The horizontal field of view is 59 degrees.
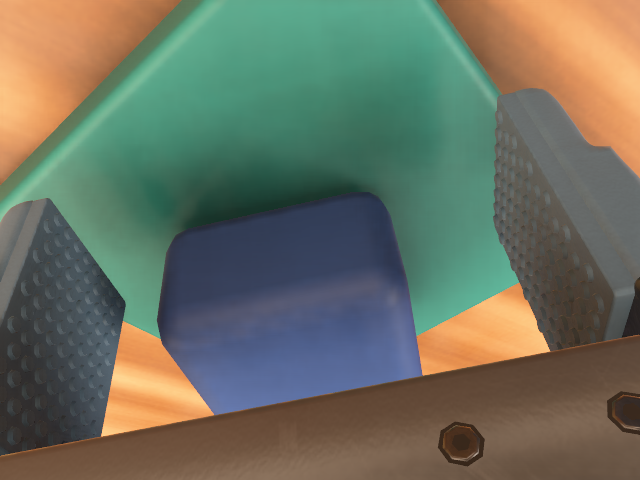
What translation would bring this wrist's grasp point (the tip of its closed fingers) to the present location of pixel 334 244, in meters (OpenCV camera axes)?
(0.011, 0.008, 0.001)

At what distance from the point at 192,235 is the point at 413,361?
65mm

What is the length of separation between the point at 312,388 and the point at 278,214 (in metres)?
0.04

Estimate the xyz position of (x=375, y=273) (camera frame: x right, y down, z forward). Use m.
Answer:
(0.012, 0.007, 0.125)

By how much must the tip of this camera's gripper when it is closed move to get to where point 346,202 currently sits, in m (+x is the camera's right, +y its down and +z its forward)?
(0.014, -0.003, 0.010)

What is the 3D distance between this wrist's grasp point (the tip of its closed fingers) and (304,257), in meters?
0.01

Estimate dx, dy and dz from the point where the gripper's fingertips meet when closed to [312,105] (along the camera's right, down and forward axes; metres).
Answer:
(0.006, -0.024, 0.000)

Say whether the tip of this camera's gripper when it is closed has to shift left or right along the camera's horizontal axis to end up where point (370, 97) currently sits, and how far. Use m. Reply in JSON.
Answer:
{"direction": "right", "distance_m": 0.019}

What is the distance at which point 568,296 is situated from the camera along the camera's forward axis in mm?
94

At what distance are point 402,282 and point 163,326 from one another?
5.5 centimetres

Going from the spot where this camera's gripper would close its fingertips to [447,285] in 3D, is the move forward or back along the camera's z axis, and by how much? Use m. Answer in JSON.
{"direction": "forward", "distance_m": 0.051}

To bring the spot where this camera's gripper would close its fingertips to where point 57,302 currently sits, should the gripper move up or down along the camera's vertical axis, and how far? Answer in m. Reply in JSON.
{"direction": "down", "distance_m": 0.019}

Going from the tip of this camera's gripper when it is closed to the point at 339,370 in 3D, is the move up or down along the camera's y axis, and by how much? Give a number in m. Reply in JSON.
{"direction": "down", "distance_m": 0.039}

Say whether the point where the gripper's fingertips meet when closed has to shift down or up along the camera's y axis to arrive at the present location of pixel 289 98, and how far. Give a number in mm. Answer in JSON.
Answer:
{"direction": "up", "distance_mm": 26}

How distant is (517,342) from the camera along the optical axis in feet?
0.80

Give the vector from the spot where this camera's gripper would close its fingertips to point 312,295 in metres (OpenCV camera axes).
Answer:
(0.006, 0.019, -0.006)

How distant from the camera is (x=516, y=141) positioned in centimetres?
10.7

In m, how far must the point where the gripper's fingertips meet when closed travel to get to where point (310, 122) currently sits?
0.02

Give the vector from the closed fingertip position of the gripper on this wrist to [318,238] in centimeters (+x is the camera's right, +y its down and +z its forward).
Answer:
(0.7, 0.6, 0.4)

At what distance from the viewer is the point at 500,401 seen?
0.06 meters
